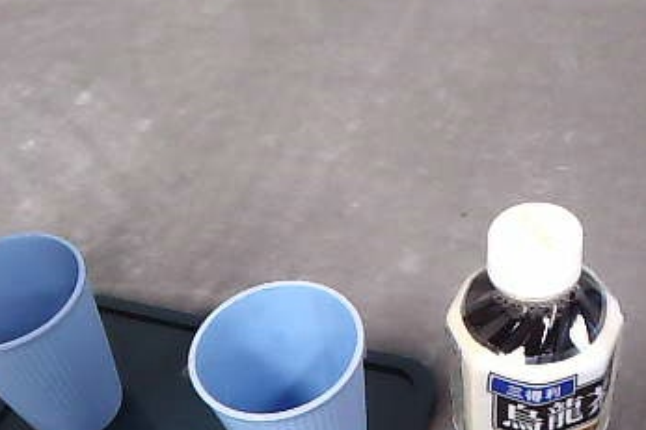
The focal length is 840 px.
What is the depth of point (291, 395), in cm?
45.8
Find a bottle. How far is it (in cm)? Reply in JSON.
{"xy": [535, 322], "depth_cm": 28.4}
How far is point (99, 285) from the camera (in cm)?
58.8
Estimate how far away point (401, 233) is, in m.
0.577
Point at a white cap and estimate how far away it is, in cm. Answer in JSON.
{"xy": [535, 239], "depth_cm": 27.2}
